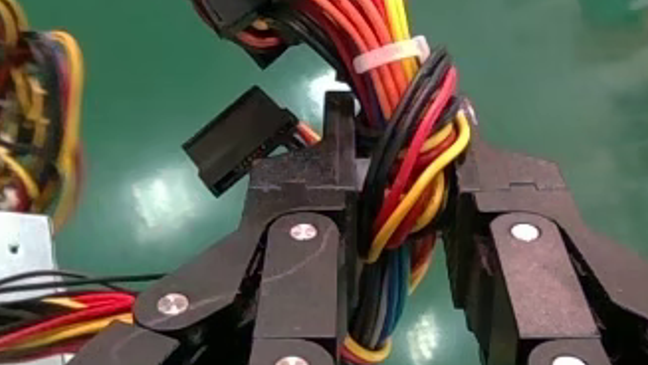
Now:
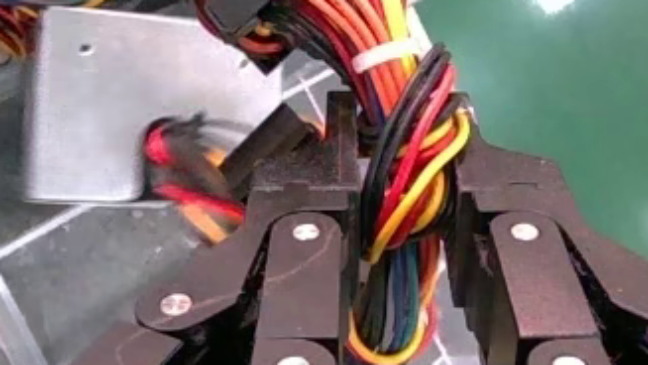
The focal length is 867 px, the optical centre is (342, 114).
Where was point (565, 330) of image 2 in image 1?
on the gripper
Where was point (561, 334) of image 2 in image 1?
on the gripper
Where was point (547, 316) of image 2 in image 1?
on the gripper
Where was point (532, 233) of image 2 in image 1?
on the gripper
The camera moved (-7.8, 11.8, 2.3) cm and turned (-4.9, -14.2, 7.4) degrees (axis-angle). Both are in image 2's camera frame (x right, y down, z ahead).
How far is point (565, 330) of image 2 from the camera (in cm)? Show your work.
In image 1: it moves with the camera, so can't triangulate
Estimated depth ≈ 9.5 cm
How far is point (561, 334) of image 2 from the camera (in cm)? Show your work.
In image 1: it moves with the camera, so can't triangulate
Estimated depth ≈ 9.4 cm
